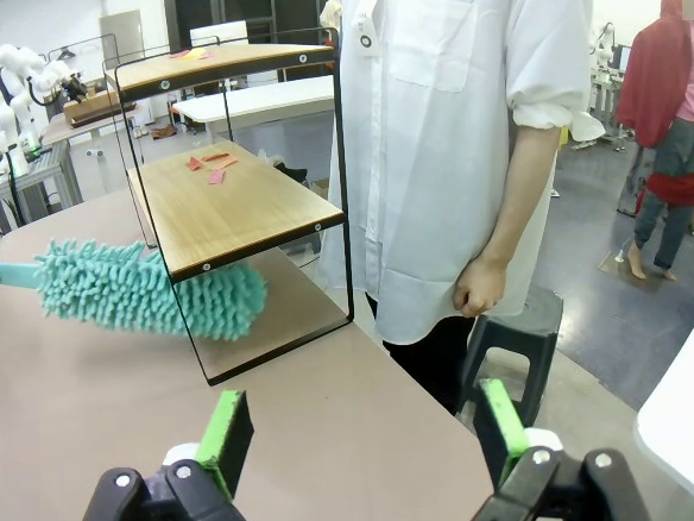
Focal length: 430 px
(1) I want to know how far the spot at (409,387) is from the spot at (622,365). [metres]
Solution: Roughly 1.433 m.
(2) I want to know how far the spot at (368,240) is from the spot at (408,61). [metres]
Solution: Roughly 0.309 m.
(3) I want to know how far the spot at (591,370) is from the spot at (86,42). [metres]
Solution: Roughly 7.178 m.
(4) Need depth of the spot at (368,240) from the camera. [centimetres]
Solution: Roughly 73.5 cm.
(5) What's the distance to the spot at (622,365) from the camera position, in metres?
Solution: Roughly 1.428 m.
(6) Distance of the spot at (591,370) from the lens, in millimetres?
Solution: Roughly 1434 mm.
